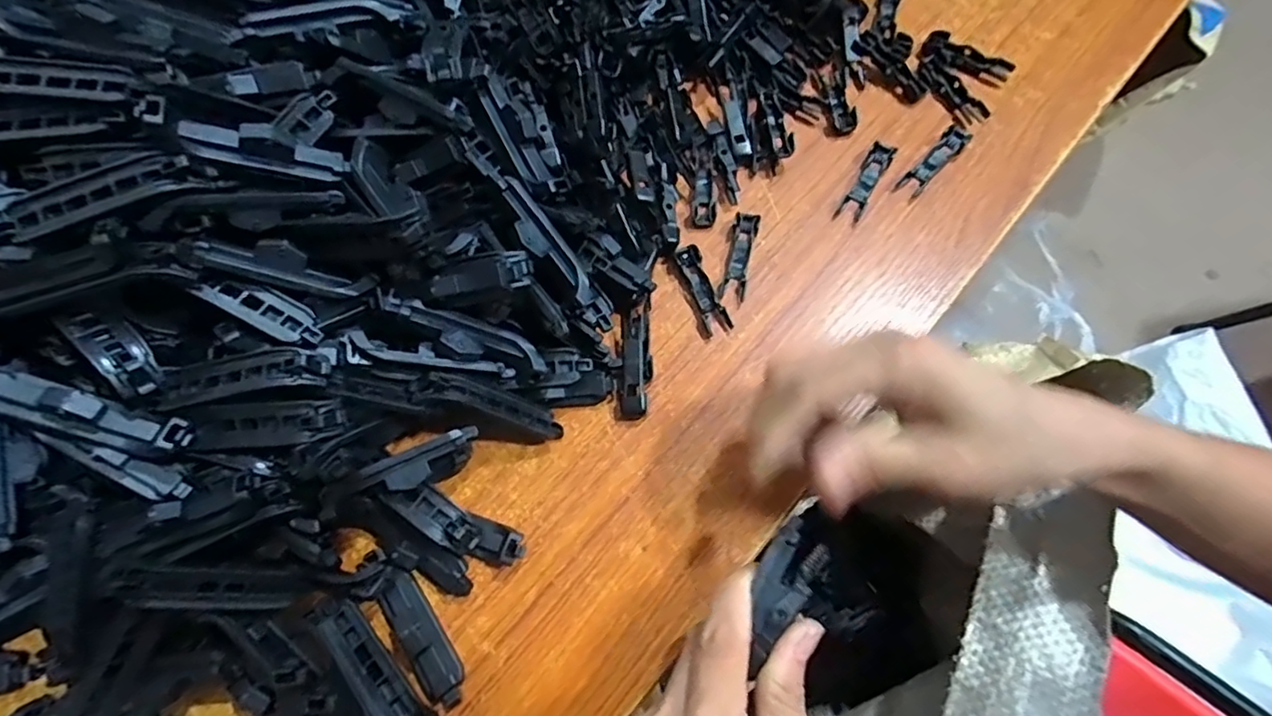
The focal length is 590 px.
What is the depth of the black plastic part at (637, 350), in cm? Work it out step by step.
Edge pixels: (642, 297), (635, 420)
True span ≈ 6.5 cm
Span in the image = sqrt((642 - 635)^2 + (420 - 297)^2) = 123 px
Depth = focal length * true span / span in the image = 590 * 6.5 / 123 = 31.2 cm
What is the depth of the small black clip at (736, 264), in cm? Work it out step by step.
Edge pixels: (756, 214), (737, 304)
True span ≈ 5.1 cm
Span in the image = sqrt((756 - 737)^2 + (304 - 214)^2) = 92 px
Depth = focal length * true span / span in the image = 590 * 5.1 / 92 = 32.7 cm
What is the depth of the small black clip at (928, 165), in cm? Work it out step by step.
Edge pixels: (957, 126), (896, 190)
True span ≈ 5.1 cm
Span in the image = sqrt((957 - 896)^2 + (190 - 126)^2) = 88 px
Depth = focal length * true span / span in the image = 590 * 5.1 / 88 = 34.2 cm
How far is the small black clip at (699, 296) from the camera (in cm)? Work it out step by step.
Edge pixels: (687, 244), (727, 331)
True span ≈ 5.3 cm
Span in the image = sqrt((727 - 687)^2 + (331 - 244)^2) = 96 px
Depth = focal length * true span / span in the image = 590 * 5.3 / 96 = 32.6 cm
